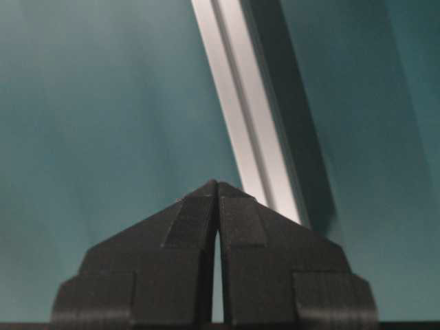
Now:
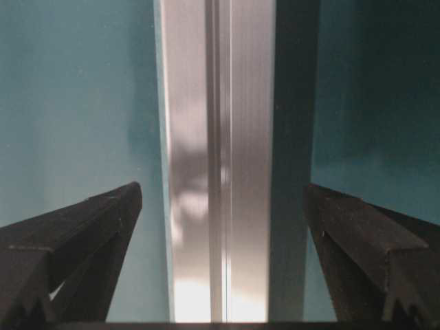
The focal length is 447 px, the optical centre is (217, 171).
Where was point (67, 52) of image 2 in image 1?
[175, 87]
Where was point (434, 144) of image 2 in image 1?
[373, 76]
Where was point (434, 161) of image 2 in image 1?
[376, 85]
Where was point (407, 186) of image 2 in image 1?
[367, 104]
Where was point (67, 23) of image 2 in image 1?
[172, 73]
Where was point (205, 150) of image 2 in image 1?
[233, 85]
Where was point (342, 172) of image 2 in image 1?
[327, 107]
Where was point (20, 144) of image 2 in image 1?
[160, 140]
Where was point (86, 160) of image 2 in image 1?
[193, 140]
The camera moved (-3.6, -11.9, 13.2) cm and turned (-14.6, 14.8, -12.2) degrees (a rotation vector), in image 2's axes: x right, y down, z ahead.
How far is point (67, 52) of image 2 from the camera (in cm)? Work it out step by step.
Same point in image 1: (175, 87)
Lens distortion: small
With the camera's turn undone = (175, 87) rotated by (14.6, -14.8, 12.2) degrees = (79, -70)
Shift in y = -70 - 52 = -122 px
Pixels from centre = -70 - 171 = -241 px
Depth = (focal length · move down - pixels from centre · move ahead) / shift = (447 · (-11.9) - (-241) · 13.2) / (-122) = (-5319.3 - (-3181.2)) / (-122) = -2138.1 / (-122) = 17.5 cm
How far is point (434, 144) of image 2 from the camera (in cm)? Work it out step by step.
Same point in image 1: (373, 76)
Lens distortion: small
With the camera's turn undone = (373, 76) rotated by (14.6, -14.8, 12.2) degrees = (288, -17)
Shift in y = -17 - 144 = -161 px
Pixels from centre = -17 - 171 = -188 px
Depth = (focal length · move down - pixels from centre · move ahead) / shift = (447 · (-11.9) - (-188) · 13.2) / (-161) = (-5319.3 - (-2481.6)) / (-161) = -2837.7 / (-161) = 17.6 cm
